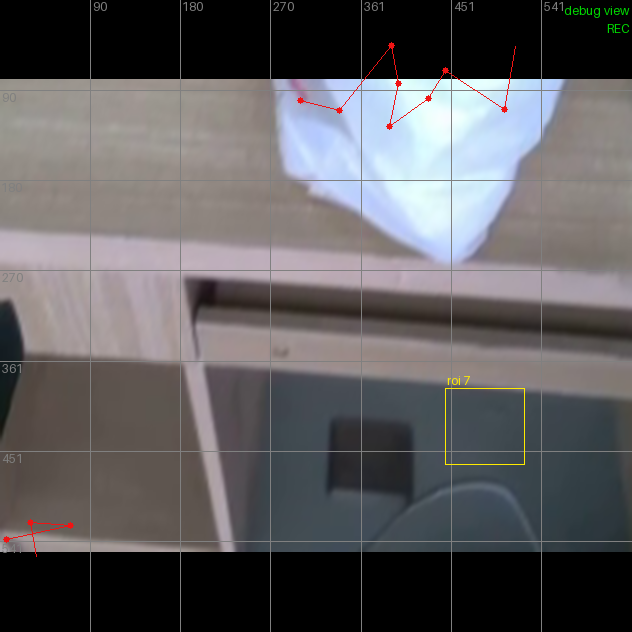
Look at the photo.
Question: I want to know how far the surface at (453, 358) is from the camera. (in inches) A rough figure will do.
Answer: roughly 22 in

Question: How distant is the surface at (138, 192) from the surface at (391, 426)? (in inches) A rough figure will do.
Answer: roughly 30 in

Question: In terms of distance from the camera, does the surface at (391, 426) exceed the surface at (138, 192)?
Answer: yes

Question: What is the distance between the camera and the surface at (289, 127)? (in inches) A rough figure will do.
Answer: roughly 18 in

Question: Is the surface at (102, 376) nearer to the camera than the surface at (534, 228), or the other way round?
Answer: the surface at (534, 228)

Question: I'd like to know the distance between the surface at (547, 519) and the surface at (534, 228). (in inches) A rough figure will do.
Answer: roughly 29 in

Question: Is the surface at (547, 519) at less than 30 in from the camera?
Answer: no

